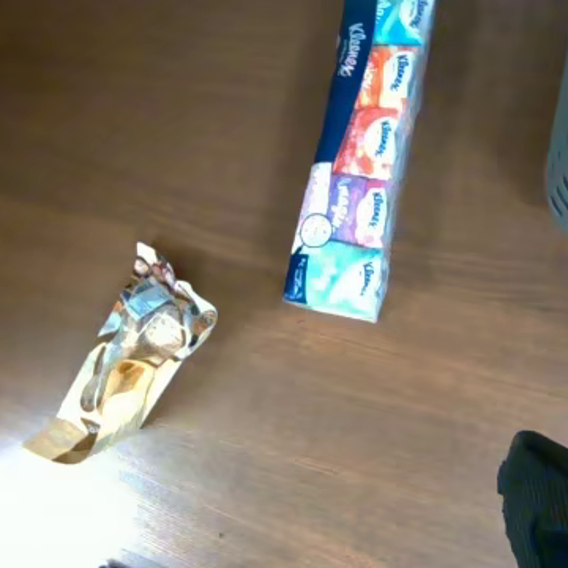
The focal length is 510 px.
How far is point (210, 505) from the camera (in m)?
0.453
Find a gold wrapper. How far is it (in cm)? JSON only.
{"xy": [161, 321], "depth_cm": 43.4}
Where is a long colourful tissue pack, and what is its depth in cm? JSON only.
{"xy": [336, 273], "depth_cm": 38.9}
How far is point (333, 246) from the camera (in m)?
0.392
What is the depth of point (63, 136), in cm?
55.2
